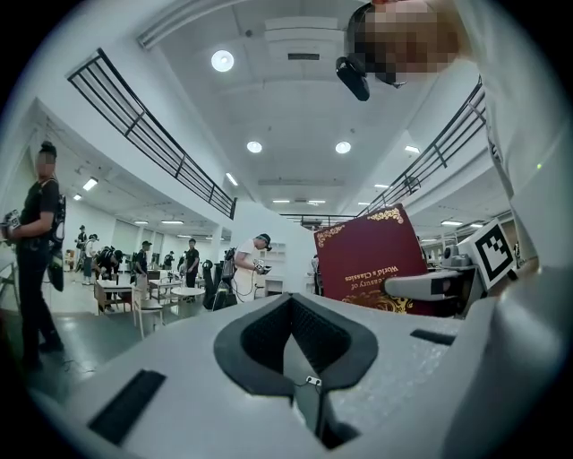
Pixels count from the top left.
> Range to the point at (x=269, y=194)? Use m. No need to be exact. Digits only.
8.97
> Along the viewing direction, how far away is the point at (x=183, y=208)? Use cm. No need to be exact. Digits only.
298
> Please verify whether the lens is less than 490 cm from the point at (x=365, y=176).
no
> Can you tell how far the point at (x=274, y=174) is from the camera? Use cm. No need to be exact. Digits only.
694
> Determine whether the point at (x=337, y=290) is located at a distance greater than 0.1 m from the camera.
yes
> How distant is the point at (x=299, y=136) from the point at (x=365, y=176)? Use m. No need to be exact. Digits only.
4.02
